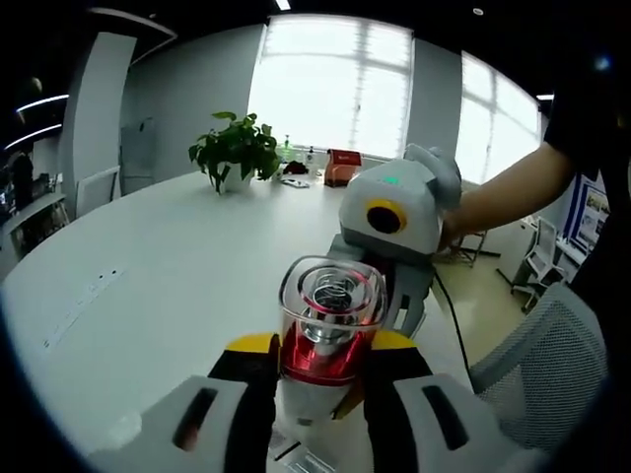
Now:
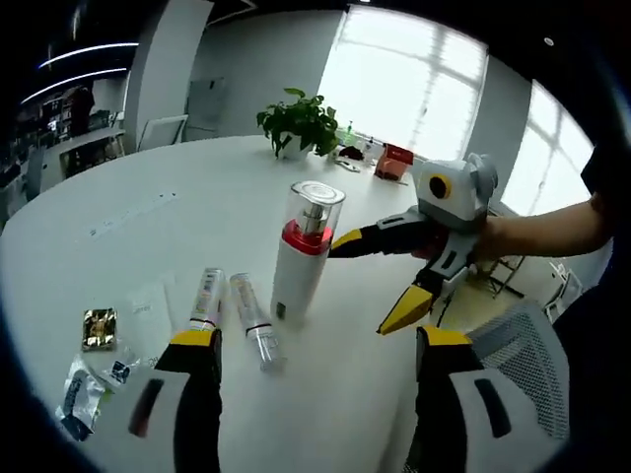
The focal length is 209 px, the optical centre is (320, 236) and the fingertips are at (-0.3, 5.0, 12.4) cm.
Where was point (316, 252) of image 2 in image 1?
[342, 383]
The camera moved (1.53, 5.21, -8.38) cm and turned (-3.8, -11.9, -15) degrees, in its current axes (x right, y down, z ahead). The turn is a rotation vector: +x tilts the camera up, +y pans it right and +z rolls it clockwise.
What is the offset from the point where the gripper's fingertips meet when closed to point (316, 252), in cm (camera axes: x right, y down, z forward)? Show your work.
Match in image 1: (342, 383)
Lens distortion: too large to triangulate
Depth: about 17.1 cm
Right of the camera = (x - centre x) * depth / focal length = (316 - 320) * 17.1 / 209 = -0.3 cm
Down from the camera = (y - centre y) * depth / focal length = (252 - 236) * 17.1 / 209 = 1.3 cm
From the fingertips = (right, down, depth) - fingertips = (-0.3, 1.3, 17.1) - (-0.3, 5.0, 12.4) = (0.0, -3.7, 4.7) cm
Between the fingers? no
